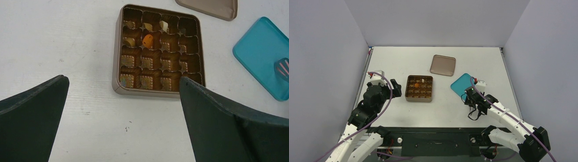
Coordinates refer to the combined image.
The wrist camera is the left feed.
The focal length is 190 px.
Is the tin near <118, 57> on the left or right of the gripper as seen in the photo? Left
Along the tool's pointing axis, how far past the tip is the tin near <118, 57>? Roughly 15.7 centimeters
